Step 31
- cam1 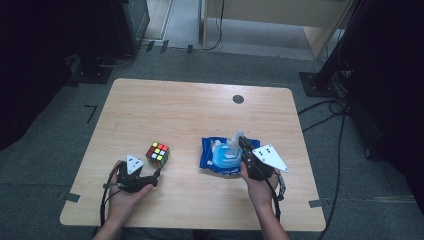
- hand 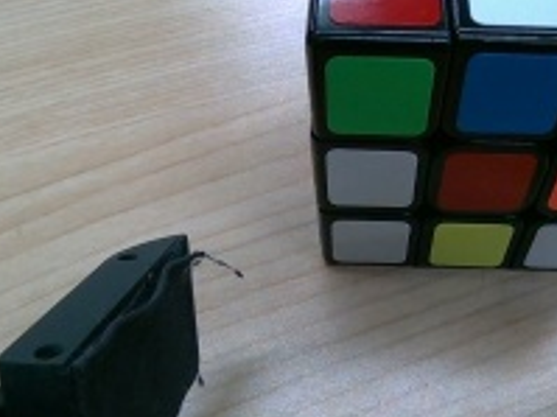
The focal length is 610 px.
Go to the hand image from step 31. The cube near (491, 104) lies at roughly 3.0 inches from the camera.
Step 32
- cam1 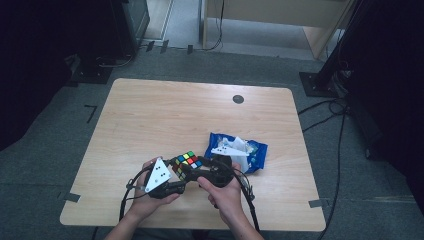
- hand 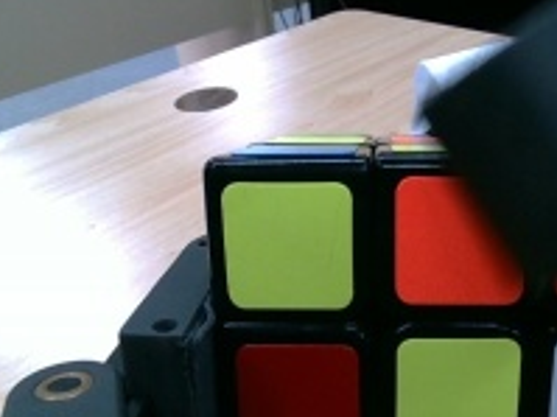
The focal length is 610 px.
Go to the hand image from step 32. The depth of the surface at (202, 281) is 3.5 inches.
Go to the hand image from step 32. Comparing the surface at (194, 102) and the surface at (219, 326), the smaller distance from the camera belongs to the surface at (219, 326).
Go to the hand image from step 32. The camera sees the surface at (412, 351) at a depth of 2.9 inches.
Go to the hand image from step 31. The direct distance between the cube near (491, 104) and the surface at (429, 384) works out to 2.1 inches.
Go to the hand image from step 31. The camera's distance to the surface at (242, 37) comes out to 6.7 inches.
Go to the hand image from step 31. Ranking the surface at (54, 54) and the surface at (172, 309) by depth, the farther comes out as the surface at (54, 54).
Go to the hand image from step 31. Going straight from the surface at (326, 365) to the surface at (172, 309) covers 1.4 inches.
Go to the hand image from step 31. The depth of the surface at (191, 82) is 6.3 inches.
